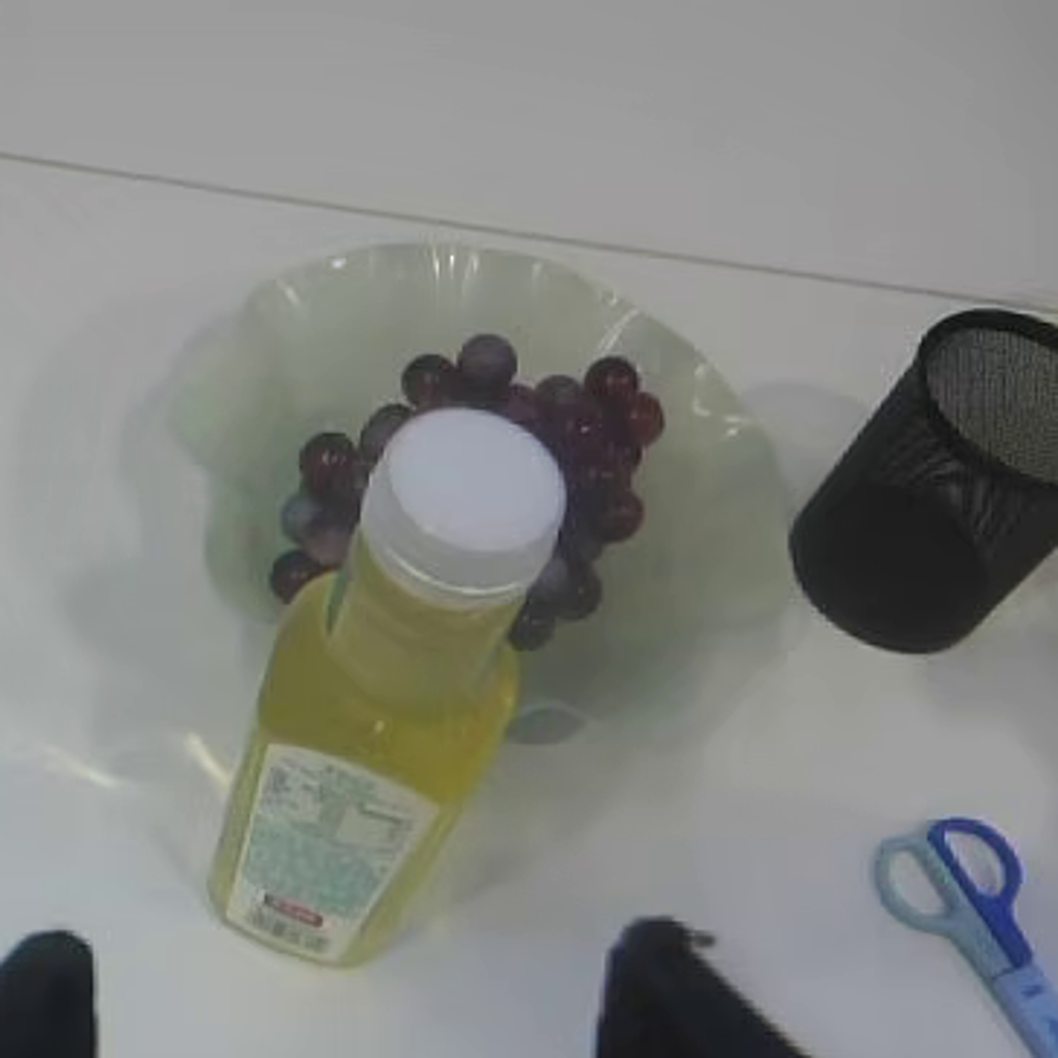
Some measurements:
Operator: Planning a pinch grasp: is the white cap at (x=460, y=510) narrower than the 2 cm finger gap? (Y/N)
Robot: N
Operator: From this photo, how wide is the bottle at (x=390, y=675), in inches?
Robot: 2.3 in
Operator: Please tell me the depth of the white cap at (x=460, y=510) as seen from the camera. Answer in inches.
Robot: 11.4 in
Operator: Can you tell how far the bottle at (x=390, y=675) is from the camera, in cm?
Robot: 32.2 cm
